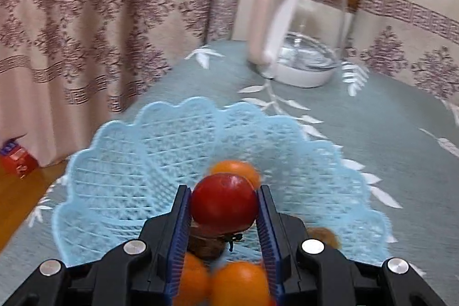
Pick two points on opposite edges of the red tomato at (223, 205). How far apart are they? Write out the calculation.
Actual size ~ 2.7 cm
Endpoints: (217, 173), (229, 235)
Apparent size = sqrt((229 - 217)**2 + (235 - 173)**2) = 63 px
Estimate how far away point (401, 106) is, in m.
0.425
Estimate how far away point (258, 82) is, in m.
0.409
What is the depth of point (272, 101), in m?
0.366
